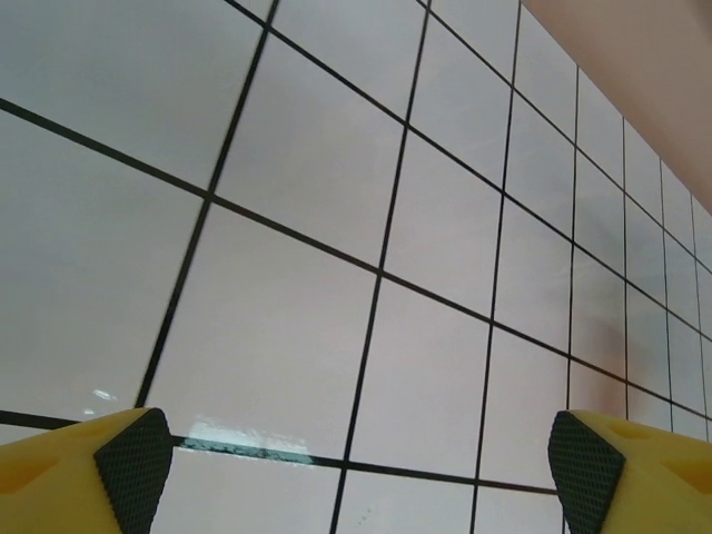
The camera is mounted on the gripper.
(1) Do you think the spot at 46,80 or the spot at 570,166 is closer to the camera?
Solution: the spot at 46,80
(2) In this picture, how far from the camera is the spot at 130,77? Roughly is fine.
Solution: roughly 182 millimetres
(3) Which is at less depth: the spot at 110,373 or the spot at 265,511?
Solution: the spot at 110,373
(4) Please report the distance between the lens and the spot at 652,296. Roughly is fine.
Solution: roughly 466 millimetres
(5) Looking at this photo, what's the depth of the spot at 424,254? Roughly is fine.
Solution: roughly 268 millimetres
(6) Estimate the real-world distance between the spot at 265,511 and the spot at 570,166. Roughly is fine.
Solution: roughly 373 millimetres
